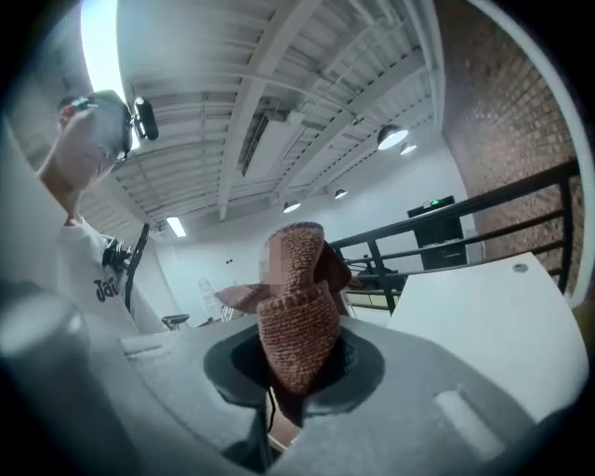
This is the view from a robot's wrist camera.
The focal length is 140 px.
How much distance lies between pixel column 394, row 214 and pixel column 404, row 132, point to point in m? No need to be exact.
3.8 metres

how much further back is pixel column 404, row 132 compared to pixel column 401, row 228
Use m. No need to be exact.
0.6 metres

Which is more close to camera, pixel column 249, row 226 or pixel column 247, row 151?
pixel column 247, row 151

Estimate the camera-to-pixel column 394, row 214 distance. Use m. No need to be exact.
4.6 metres

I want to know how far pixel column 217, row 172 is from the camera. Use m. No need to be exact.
2.4 metres

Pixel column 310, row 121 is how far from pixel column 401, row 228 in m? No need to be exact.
2.5 metres

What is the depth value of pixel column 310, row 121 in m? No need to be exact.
2.1 metres

